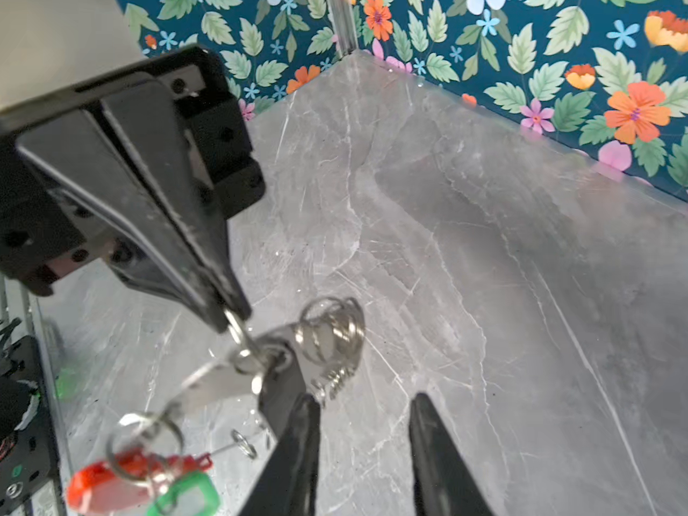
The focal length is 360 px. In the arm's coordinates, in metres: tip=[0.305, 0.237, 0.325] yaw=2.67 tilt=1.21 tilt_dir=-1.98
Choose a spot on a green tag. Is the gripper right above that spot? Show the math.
Green tag: at (191, 501)
Going straight down, the gripper lands at: (416, 513)
Gap right in the image ≈ -0.024 m
Gap up in the image ≈ -0.020 m (measured in the arm's xy plane; from this camera angle, the point appears above the landing spot)
Image right, in the arm's axes = (cos(yaw), sin(yaw)) = (cos(2.67), sin(2.67)) = (-0.891, 0.454)
Image up, in the arm's axes = (-sin(yaw), cos(yaw)) = (-0.454, -0.891)
Move = gap right · image right + gap up · image up = -0.024 · (-0.891, 0.454) + (-0.020) · (-0.454, -0.891) = (0.030, 0.007) m
Target = tip + move = (0.305, 0.237) + (0.030, 0.007) = (0.335, 0.244) m
Distance to move = √(0.030² + 0.007²) = 0.031 m
Lined up (within 0.02 m)? 0.031 ≥ 0.02, so no
